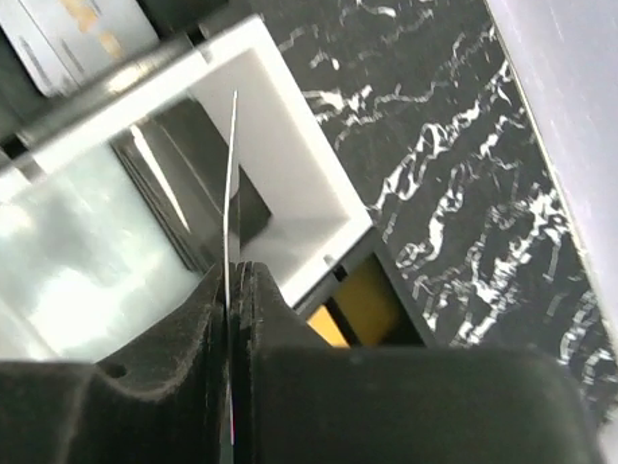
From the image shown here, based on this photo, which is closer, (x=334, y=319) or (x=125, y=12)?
(x=125, y=12)

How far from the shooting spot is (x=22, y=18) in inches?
9.36

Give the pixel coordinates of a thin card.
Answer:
(229, 206)

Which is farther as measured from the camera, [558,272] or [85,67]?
[558,272]

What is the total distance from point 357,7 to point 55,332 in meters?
0.297

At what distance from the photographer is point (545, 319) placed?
1.743ft

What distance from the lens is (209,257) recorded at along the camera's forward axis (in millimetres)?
303

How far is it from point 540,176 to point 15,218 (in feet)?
1.522

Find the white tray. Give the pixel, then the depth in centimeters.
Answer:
[296,145], 26.2 centimeters

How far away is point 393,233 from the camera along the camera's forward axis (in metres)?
0.404

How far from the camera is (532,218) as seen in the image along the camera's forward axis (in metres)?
0.518

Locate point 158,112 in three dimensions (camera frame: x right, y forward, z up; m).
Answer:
(-0.083, 0.284, 0.066)

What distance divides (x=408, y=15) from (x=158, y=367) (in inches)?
15.94

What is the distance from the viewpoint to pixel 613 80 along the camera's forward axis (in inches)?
18.82

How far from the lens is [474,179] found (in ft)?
1.524

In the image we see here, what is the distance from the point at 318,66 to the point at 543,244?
0.303 metres

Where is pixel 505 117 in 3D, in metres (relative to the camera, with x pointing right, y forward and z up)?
(0.178, 0.494, 0.105)

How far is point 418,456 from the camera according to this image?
0.032 meters
